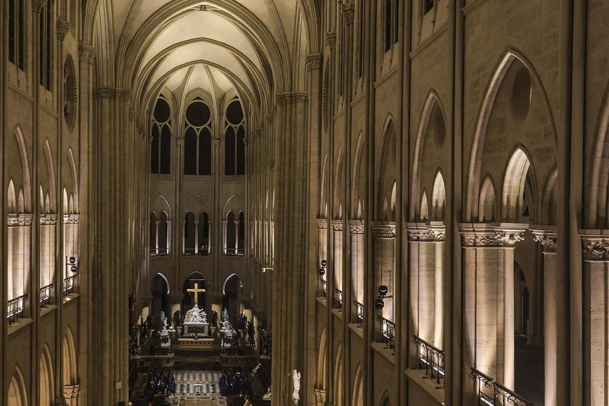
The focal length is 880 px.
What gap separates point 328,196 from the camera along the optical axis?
28.2 metres

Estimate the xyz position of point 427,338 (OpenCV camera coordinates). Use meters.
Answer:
(2.30, 2.56, 16.97)

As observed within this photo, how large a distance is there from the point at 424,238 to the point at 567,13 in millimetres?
7040

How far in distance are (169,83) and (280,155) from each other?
92.2ft

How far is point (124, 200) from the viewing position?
42.7m

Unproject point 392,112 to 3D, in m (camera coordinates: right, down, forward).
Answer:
(1.83, -1.90, 18.99)

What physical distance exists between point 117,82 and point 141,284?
2498cm

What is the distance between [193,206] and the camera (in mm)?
69312

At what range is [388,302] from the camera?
21.4 metres

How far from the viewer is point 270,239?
5337cm

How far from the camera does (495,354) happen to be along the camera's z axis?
13575 millimetres

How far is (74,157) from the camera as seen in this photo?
30.9m

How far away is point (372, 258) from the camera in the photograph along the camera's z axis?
21101mm

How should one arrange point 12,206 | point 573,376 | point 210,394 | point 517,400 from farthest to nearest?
point 210,394, point 12,206, point 517,400, point 573,376

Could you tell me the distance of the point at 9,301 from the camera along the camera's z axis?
20.9m

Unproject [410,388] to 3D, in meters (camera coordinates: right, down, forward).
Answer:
(1.95, 3.46, 16.65)

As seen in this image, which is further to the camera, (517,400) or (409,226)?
(409,226)

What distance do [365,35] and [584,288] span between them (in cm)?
1317

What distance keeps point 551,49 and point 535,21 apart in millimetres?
590

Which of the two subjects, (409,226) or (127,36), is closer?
(409,226)

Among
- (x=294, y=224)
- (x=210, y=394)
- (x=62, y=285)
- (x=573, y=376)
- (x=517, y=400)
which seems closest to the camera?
(x=573, y=376)

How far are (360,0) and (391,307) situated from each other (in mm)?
7807
